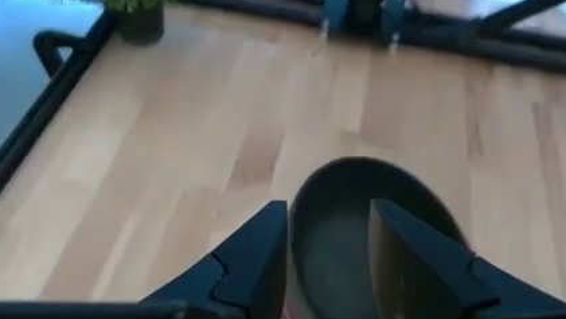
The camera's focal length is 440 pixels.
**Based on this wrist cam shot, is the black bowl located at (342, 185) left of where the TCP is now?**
no

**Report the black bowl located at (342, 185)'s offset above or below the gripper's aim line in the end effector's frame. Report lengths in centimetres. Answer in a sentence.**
Move 9.1 cm down.

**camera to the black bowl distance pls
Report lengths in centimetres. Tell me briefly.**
Close to 34.1 cm.

